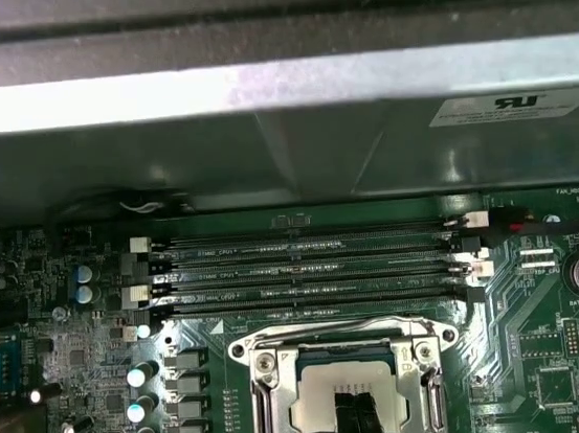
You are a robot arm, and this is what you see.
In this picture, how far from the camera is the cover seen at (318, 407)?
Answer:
17.5 cm
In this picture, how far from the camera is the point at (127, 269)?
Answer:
19.0 cm
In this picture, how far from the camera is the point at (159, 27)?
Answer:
4.5 cm
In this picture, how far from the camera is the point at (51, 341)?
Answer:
19.3 cm
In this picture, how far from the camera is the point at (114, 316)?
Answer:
19.3 cm
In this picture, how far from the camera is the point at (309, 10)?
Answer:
4.4 cm
